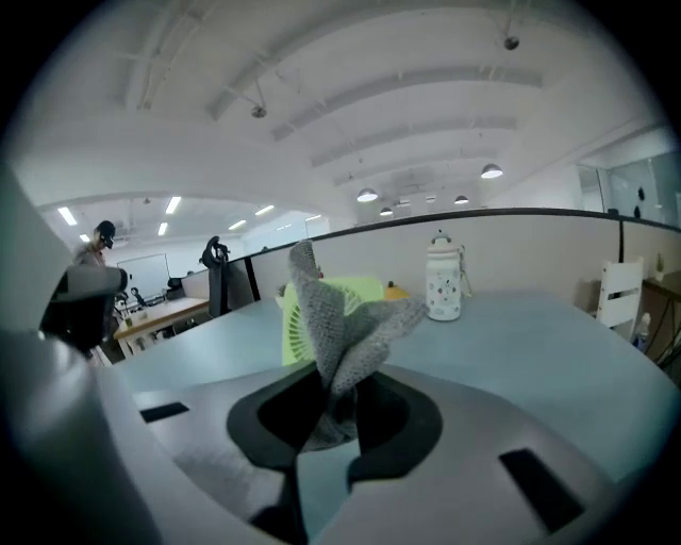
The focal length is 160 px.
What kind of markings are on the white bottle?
Small scattered dark spots or figures

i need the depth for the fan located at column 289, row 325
about 197 millimetres

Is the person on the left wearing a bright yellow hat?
No, the hat is dark.

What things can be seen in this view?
Cloth, gripper, green fan, bottle, table, partition, person, ceiling lights

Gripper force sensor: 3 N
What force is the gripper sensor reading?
The gripper force sensor reads 3 N.

